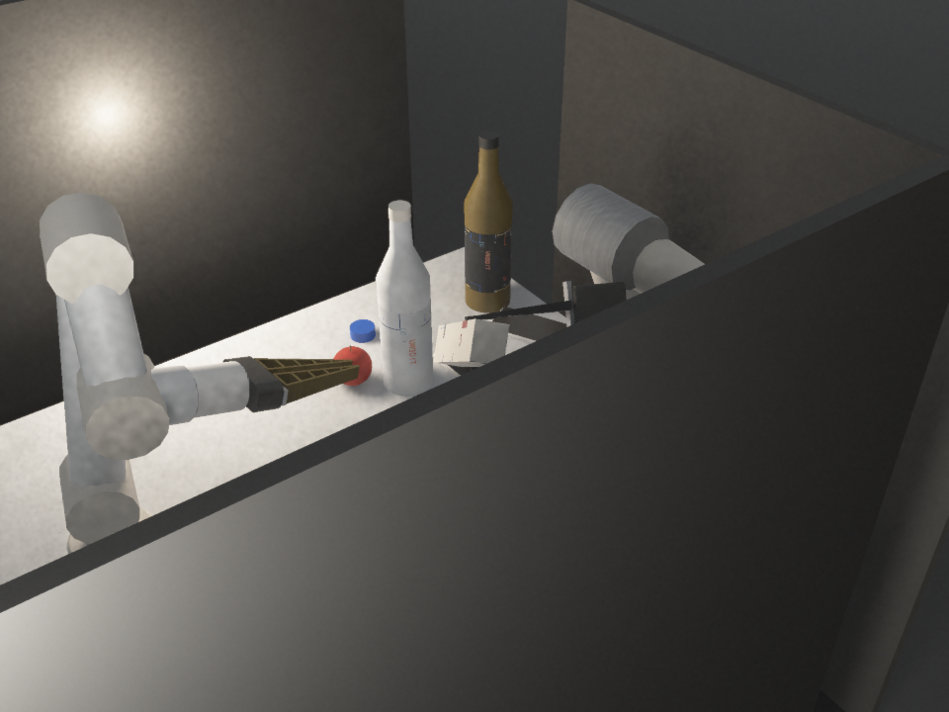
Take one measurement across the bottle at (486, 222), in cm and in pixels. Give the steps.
True span ≈ 7.3 cm
Edges: (465, 222), (511, 222)
Apparent span = 511 − 465 = 46 px
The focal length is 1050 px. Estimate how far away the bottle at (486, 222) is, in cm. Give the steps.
Distance from the camera = focal length × true span / apparent span = 1050 × 7.3 / 46 = 166.6 cm
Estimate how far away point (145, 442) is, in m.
1.088
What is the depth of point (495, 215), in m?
1.624
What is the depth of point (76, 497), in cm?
120.2
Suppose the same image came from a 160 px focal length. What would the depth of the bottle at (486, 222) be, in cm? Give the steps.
Distance from the camera = focal length × true span / apparent span = 160 × 7.3 / 46 = 25.4 cm
